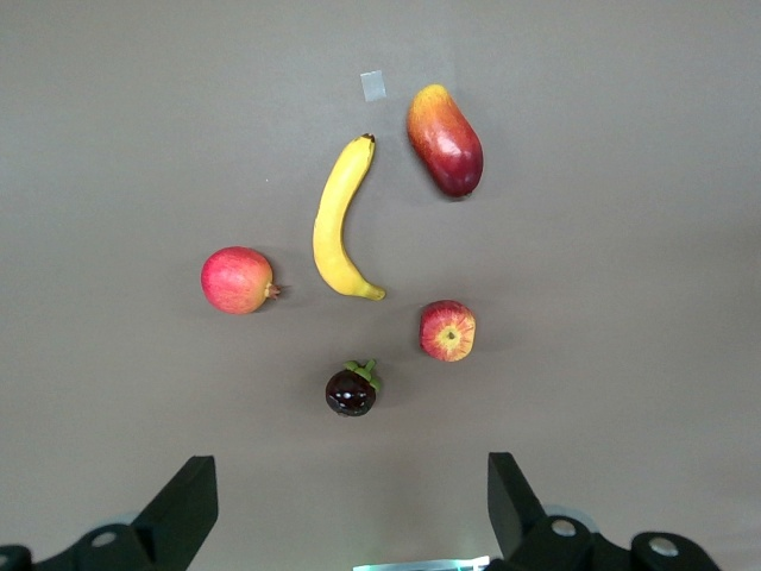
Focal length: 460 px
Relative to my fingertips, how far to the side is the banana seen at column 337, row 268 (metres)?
left: 0.044 metres

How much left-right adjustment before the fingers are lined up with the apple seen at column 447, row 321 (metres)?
right: 0.080 metres

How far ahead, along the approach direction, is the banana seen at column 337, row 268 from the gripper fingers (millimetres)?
approx. 370 millimetres

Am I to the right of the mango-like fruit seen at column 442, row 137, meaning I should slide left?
no

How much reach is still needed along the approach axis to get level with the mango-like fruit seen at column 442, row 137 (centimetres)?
approx. 33.2 centimetres

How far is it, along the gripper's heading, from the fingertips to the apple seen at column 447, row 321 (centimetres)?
approx. 35.2 centimetres

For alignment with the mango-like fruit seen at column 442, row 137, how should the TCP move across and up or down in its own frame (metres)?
right: 0.071 metres, then up: 0.193 metres

